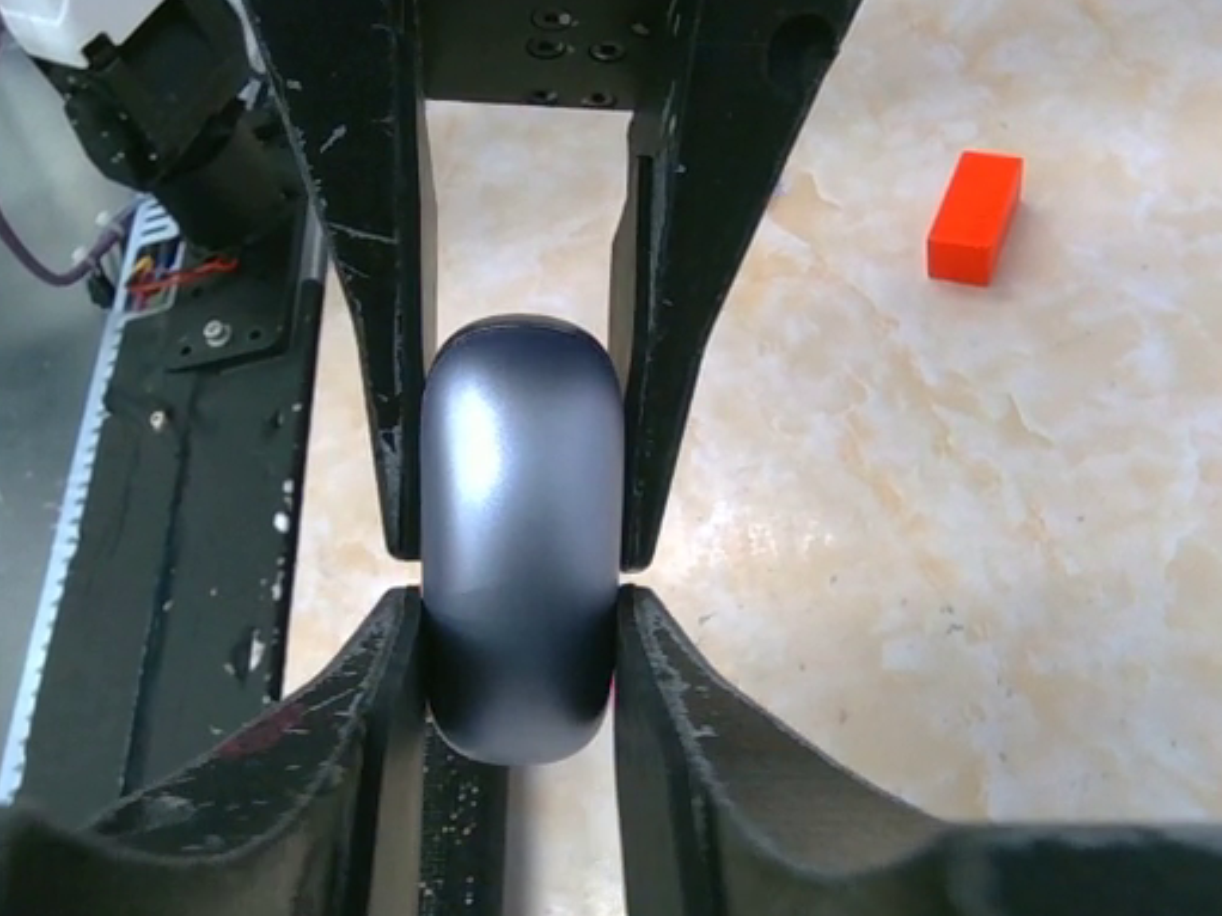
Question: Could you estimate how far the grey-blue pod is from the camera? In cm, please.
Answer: 13

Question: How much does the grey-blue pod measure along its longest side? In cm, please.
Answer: 6

